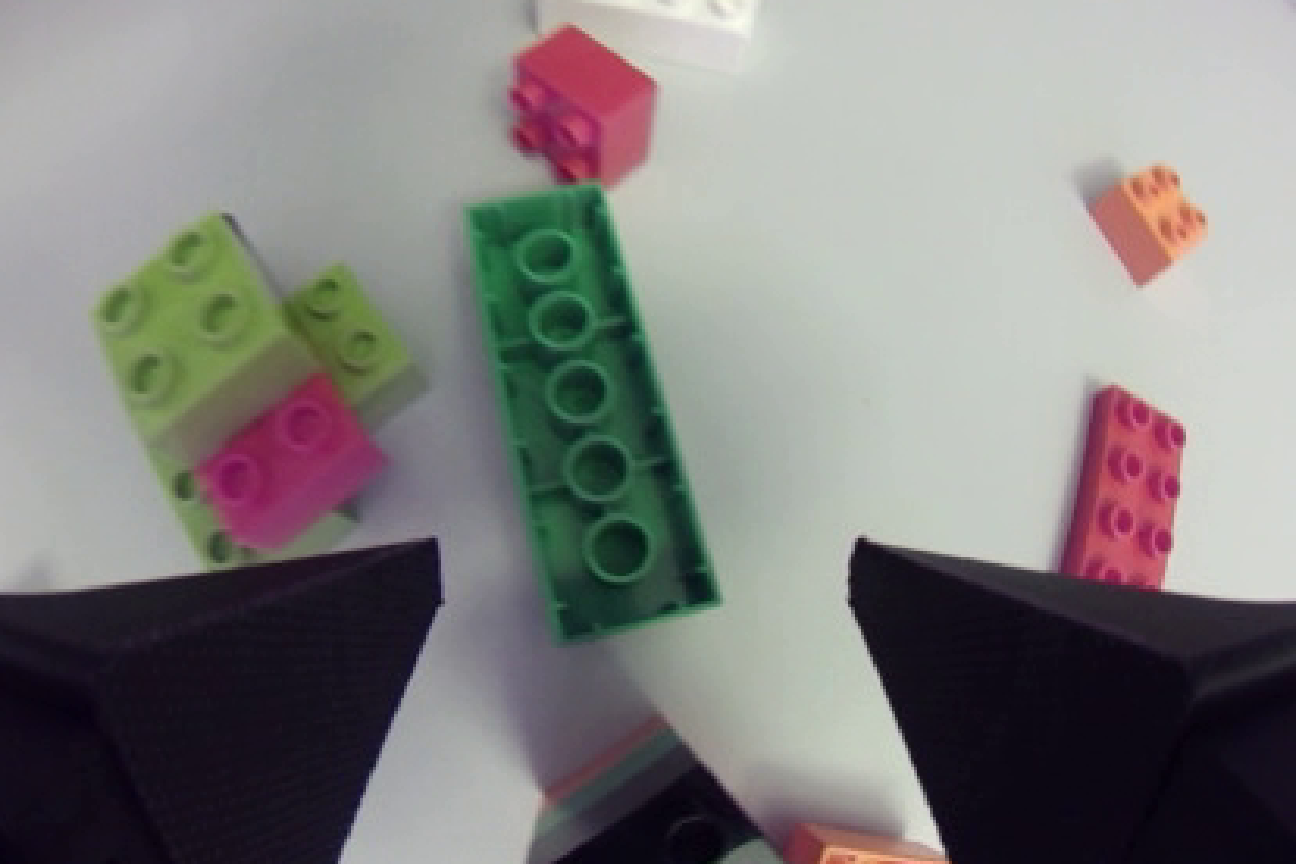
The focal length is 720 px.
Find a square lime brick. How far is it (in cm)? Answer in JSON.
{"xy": [345, 330], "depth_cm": 14.2}
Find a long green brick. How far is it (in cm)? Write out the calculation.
Position in the image: (615, 536)
Edge pixels: (505, 429), (659, 387)
Span in pixels = √((659 − 505)² + (429 − 387)²) = 160 px
Real span ≈ 3.2 cm
Distance = focal length × real span ÷ span in pixels = 720 × 3.2 ÷ 160 = 14.4 cm
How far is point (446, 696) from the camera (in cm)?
13.5
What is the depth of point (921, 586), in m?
0.089
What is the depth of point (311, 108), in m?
0.185
